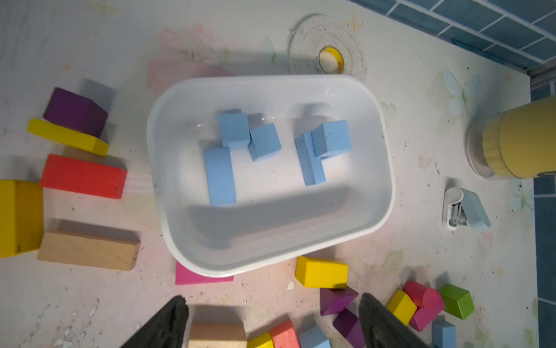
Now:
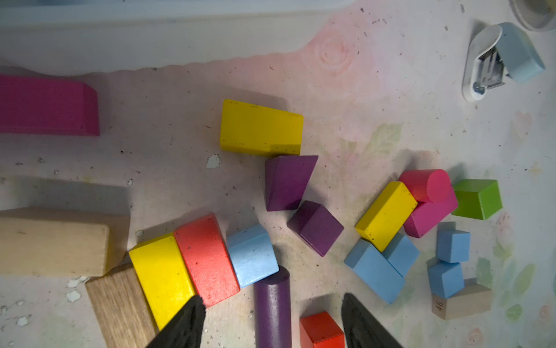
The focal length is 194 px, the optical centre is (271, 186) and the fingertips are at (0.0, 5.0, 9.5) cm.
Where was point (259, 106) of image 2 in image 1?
[325, 262]
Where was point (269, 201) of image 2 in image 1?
[323, 311]
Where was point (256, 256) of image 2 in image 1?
[317, 346]
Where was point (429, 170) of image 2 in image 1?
[424, 287]
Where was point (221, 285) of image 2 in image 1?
out of view
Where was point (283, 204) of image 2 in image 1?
[331, 312]
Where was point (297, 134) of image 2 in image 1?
[345, 276]
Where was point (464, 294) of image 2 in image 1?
out of view
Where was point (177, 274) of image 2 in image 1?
out of view
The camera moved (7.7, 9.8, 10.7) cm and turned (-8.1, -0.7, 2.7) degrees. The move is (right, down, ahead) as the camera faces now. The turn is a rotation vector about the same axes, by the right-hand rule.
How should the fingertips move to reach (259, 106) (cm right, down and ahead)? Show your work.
In image 1: (325, 262)
Lens distortion: small, but non-square pixels can throw off triangulation
Estimated depth ~ 13.1 cm
Right of the camera ~ -0.8 cm
Down from the camera ~ -5.0 cm
From the fingertips = (right, down, depth) - fingertips = (-0.8, -5.0, 13.1) - (0.0, 5.0, 9.5) = (-0.8, -10.0, 3.6) cm
Between the fingers? no
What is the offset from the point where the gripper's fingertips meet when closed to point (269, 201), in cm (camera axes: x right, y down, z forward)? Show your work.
In image 1: (323, 311)
Lens distortion: small, but non-square pixels can throw off triangulation
Estimated depth ~ 15.6 cm
Right of the camera = (x - centre x) * depth / focal length = (269 - 271) * 15.6 / 194 = -0.2 cm
Down from the camera = (y - centre y) * depth / focal length = (201 - 186) * 15.6 / 194 = 1.2 cm
From the fingertips = (right, down, depth) - fingertips = (-0.2, 1.2, 15.6) - (0.0, 5.0, 9.5) = (-0.2, -3.8, 6.1) cm
Between the fingers? no
